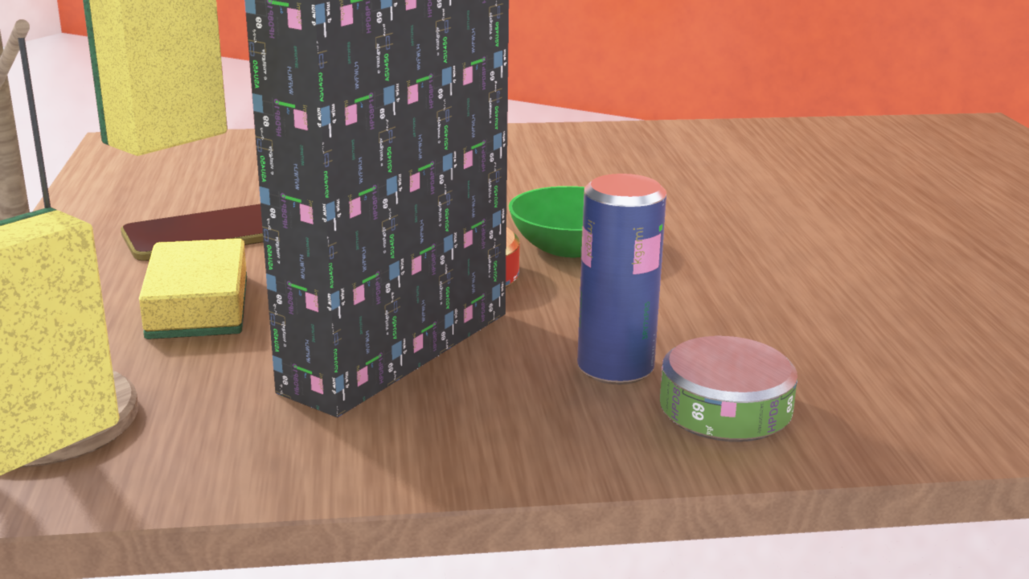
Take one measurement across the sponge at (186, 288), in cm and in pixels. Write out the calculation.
Actual size ≈ 7.3 cm
Edge pixels: (141, 291), (245, 286)
Apparent size = √((245 − 141)² + (291 − 286)²) = 104 px
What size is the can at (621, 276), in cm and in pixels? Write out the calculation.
Actual size ≈ 14.0 cm
Edge pixels: (617, 384), (625, 173)
Apparent size = √((625 − 617)² + (384 − 173)²) = 211 px
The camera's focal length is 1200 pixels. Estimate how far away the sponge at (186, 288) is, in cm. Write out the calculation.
Depth = focal length × actual size ÷ apparent size = 1200 × 7.3 ÷ 104 = 84.2 cm
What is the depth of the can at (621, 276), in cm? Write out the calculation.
Depth = focal length × actual size ÷ apparent size = 1200 × 14.0 ÷ 211 = 79.6 cm
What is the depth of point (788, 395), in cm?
73.9
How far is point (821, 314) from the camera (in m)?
0.911
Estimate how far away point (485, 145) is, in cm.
82.3
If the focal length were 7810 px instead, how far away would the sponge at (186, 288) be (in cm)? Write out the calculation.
Depth = focal length × actual size ÷ apparent size = 7810 × 7.3 ÷ 104 = 548.2 cm
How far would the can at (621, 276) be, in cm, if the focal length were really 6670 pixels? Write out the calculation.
Depth = focal length × actual size ÷ apparent size = 6670 × 14.0 ÷ 211 = 442.6 cm
